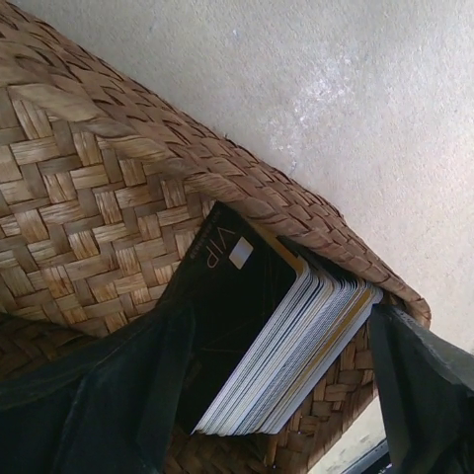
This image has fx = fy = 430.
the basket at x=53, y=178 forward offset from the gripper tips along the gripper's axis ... 4 cm.
